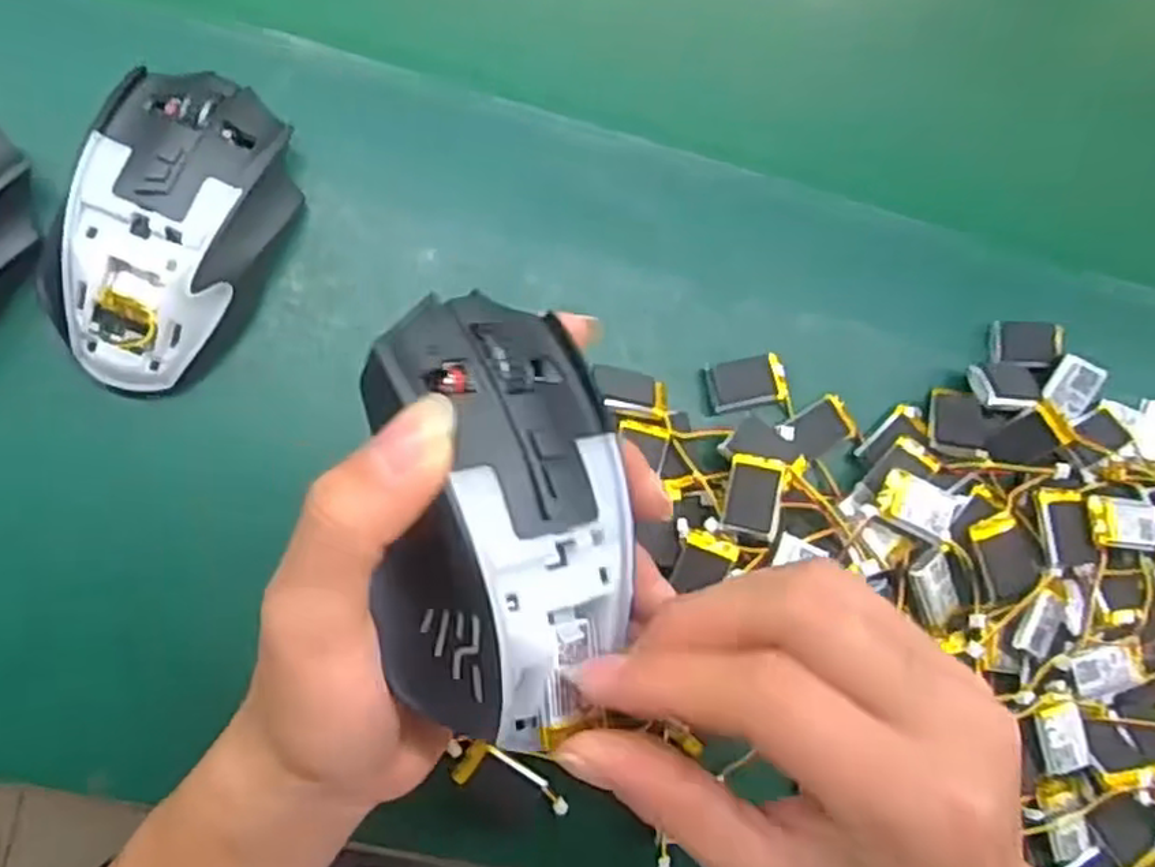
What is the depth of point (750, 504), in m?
0.335
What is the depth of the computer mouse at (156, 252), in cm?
32.4
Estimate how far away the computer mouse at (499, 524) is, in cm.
21.7
